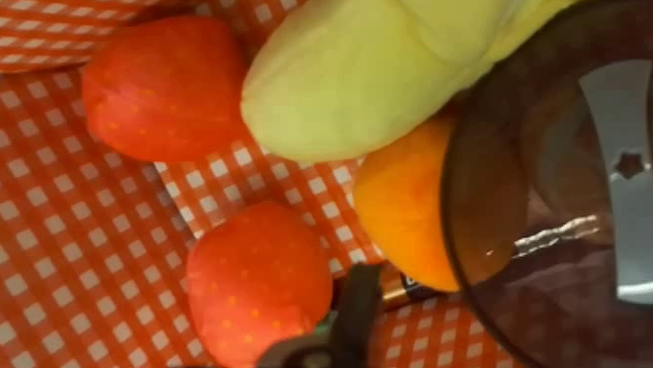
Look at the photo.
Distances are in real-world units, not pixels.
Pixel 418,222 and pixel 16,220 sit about 125 mm from each other.
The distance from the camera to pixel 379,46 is 193 mm.
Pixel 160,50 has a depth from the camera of 228 mm.
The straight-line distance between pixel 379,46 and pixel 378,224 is 58 mm.
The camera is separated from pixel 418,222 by 214 mm.
